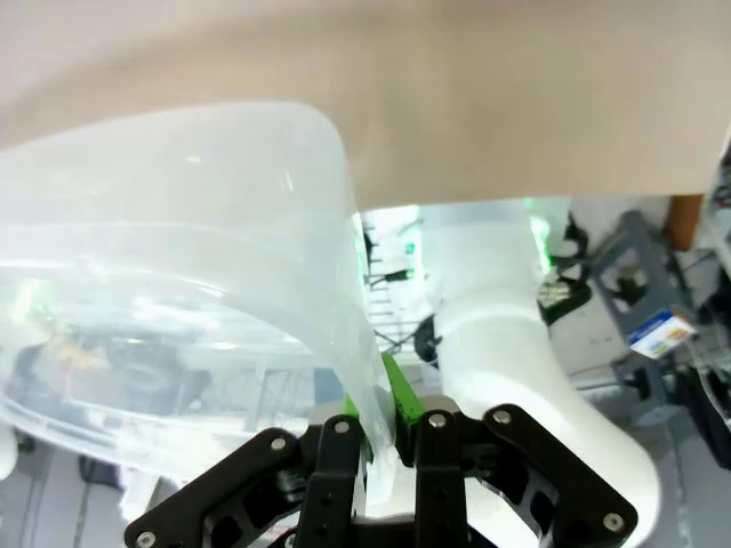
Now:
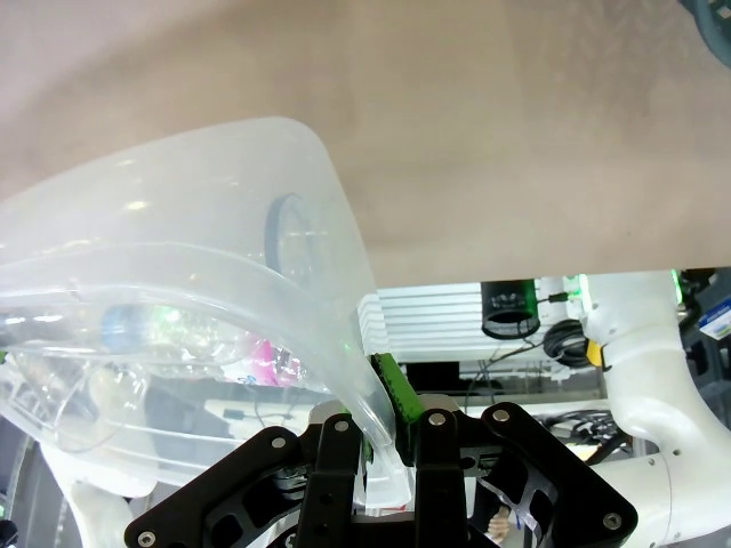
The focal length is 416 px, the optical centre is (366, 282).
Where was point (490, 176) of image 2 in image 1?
[199, 76]
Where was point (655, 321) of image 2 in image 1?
[497, 282]
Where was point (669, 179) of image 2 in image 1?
[420, 51]
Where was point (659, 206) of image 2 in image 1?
[422, 92]
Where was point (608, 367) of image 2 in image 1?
[438, 338]
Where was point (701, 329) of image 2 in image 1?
[632, 346]
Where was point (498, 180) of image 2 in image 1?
[208, 80]
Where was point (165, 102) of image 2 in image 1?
out of view
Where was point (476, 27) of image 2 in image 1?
out of view
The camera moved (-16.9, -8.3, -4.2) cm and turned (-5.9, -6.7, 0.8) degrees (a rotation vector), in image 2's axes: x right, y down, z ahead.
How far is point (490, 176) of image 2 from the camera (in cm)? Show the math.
Match in image 1: (199, 76)
Lens distortion: too large to triangulate
Depth ≈ 27.2 cm
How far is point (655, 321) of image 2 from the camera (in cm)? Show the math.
Match in image 1: (497, 282)
Lens distortion: too large to triangulate
Depth ≈ 39.5 cm
